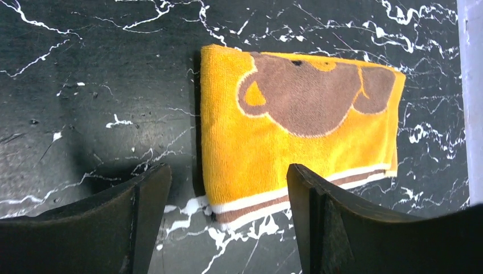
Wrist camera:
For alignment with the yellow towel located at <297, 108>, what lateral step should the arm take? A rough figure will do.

60 mm to the right

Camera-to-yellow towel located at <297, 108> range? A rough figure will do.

222 mm

